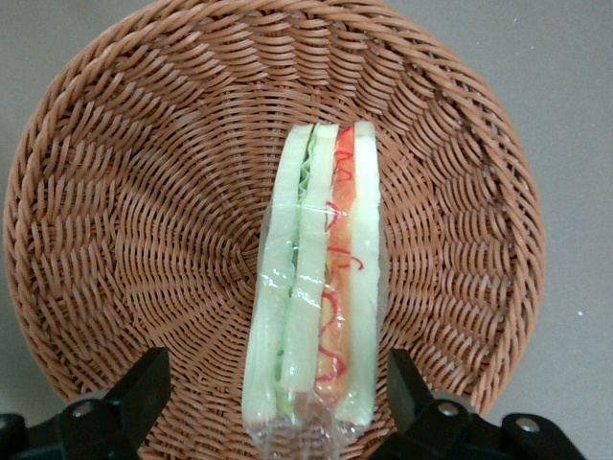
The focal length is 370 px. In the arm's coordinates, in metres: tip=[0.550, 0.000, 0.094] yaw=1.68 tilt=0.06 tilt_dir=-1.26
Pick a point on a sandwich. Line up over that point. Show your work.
Sandwich: pixel (320, 278)
Going straight down, the gripper lands at: (281, 353)
Offset right in the picture ≈ 0.017 m
Offset up in the picture ≈ 0.036 m
Picture right, in the arm's axes = (cos(yaw), sin(yaw)) = (cos(1.68), sin(1.68)) = (-0.109, 0.994)
Picture up, in the arm's axes = (-sin(yaw), cos(yaw)) = (-0.994, -0.109)
Move = offset right · picture right + offset up · picture up = 0.017 · (-0.109, 0.994) + 0.036 · (-0.994, -0.109) = (-0.038, 0.013) m
New position = tip + move = (0.550, 0.000) + (-0.038, 0.013) = (0.512, 0.013) m
Distance to move = √((-0.038)² + 0.013²) = 0.040 m
Already lined up (within 0.02 m)? 0.040 ≥ 0.02, so no
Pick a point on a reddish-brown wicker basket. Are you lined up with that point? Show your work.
Reddish-brown wicker basket: pixel (144, 212)
Going straight down, the gripper lands at: (281, 353)
Offset right in the picture ≈ -0.099 m
Offset up in the picture ≈ 0.053 m
Picture right, in the arm's axes = (cos(yaw), sin(yaw)) = (cos(1.68), sin(1.68)) = (-0.109, 0.994)
Picture up, in the arm's axes = (-sin(yaw), cos(yaw)) = (-0.994, -0.109)
Move = offset right · picture right + offset up · picture up = -0.099 · (-0.109, 0.994) + 0.053 · (-0.994, -0.109) = (-0.042, -0.104) m
New position = tip + move = (0.550, 0.000) + (-0.042, -0.104) = (0.508, -0.104) m
Distance to move = √((-0.042)² + (-0.104)²) = 0.112 m
Lined up (within 0.02 m)? 0.112 ≥ 0.02, so no
